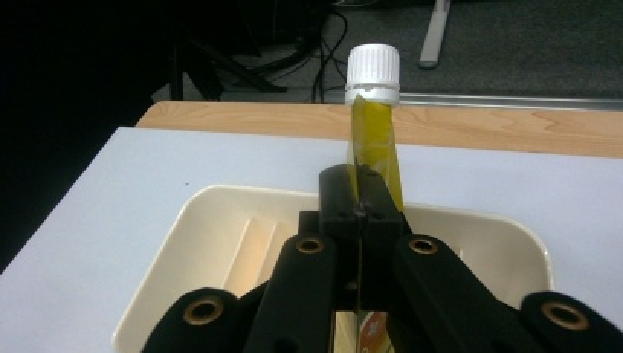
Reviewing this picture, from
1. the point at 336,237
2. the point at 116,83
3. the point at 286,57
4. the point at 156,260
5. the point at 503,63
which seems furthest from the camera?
the point at 286,57

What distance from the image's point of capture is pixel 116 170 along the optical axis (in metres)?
0.449

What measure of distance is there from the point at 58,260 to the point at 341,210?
427 millimetres

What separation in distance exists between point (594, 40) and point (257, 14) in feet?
4.494

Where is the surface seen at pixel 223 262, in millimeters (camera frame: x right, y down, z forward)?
(-75, 73, 285)

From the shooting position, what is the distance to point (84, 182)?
451 millimetres

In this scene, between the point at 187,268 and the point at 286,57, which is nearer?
the point at 187,268

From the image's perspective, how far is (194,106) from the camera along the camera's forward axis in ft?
1.722

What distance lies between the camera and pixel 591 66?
119.7 centimetres

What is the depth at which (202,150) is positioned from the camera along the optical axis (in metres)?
0.429

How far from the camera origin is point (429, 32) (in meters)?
1.471

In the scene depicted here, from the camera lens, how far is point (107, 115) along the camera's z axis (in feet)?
3.431

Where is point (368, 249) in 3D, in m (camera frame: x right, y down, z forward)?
(0.014, 0.018, 0.080)

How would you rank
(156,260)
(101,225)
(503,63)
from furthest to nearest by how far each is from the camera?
(503,63) → (101,225) → (156,260)

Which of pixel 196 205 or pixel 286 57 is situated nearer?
pixel 196 205

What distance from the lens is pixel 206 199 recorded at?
260 millimetres

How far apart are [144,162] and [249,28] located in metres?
1.234

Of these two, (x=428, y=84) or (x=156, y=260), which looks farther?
(x=428, y=84)

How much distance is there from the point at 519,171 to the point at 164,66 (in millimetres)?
1418

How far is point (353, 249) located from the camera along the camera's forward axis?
8.2 centimetres

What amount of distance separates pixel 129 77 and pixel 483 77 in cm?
131.3

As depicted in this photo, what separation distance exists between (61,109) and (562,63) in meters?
1.678

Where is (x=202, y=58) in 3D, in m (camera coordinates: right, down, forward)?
(-0.489, -0.528, 1.492)
